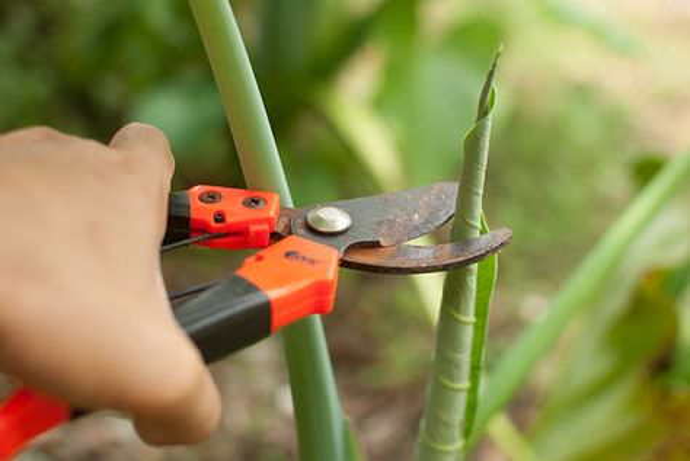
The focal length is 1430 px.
(1) Quick sanity check: the rusty blade at (x=380, y=217) more than 100 cm out from the camera? Format: JSON
Solution: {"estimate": false}
(2) Tell me the distance from the camera to the point at (x=133, y=309). Give it in cm. Format: JSON
Solution: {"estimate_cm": 45.8}
(3) Compute the depth of the metal pivot bolt in camera coordinates. Give it in cm. Format: JSON
Solution: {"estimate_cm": 58.4}
(4) Estimate the true distance between the metal pivot bolt at (x=329, y=220) and the thick green stalk at (x=457, y=306). Give it in cm. Format: JSON
Solution: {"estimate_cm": 6.6}
(5) From the camera's point of view, which is nearer: the thick green stalk at (x=457, y=306) or the black handle grip at (x=226, y=317)? Format: JSON
Solution: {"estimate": "black handle grip"}
